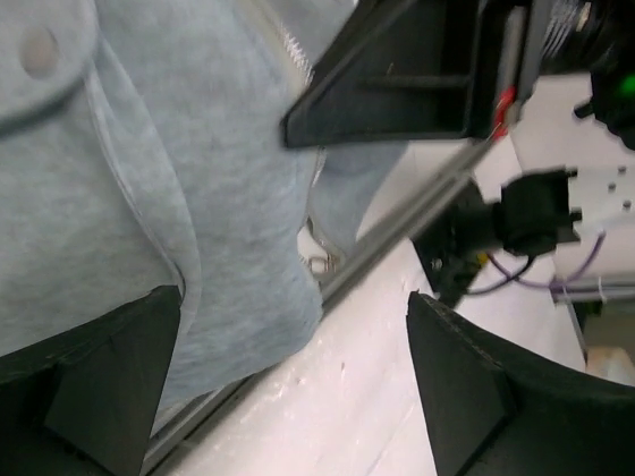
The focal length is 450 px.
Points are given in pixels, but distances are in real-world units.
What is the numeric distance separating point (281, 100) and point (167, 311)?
8.7 centimetres

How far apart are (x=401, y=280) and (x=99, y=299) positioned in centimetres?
34.4

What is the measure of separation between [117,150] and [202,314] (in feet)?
0.244

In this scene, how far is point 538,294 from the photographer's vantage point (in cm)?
75.8

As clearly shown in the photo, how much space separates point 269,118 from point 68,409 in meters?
0.121

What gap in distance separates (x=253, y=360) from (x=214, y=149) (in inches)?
4.04

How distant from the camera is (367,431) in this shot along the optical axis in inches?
15.74

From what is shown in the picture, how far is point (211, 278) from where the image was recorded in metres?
0.185

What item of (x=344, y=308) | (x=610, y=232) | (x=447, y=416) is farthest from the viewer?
(x=610, y=232)

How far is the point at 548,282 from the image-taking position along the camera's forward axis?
0.789 metres

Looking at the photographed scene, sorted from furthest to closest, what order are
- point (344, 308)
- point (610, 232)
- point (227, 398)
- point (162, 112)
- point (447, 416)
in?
1. point (610, 232)
2. point (344, 308)
3. point (227, 398)
4. point (162, 112)
5. point (447, 416)

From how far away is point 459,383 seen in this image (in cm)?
9.3

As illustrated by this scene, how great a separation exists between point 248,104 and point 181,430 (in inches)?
8.45

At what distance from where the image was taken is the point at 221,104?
16.6cm

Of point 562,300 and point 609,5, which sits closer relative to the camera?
point 609,5

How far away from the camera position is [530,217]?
0.466m

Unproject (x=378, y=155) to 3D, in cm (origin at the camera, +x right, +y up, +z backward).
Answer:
(6.0, 8.1, -44.6)

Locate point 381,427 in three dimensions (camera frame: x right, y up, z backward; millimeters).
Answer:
(60, -179, -415)

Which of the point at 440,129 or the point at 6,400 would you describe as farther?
the point at 440,129

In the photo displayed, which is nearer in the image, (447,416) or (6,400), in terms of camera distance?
(6,400)

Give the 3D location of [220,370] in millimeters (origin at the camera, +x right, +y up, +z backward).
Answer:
(-45, -62, -205)

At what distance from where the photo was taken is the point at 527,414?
0.064m

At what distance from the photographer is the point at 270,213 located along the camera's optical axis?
0.594ft
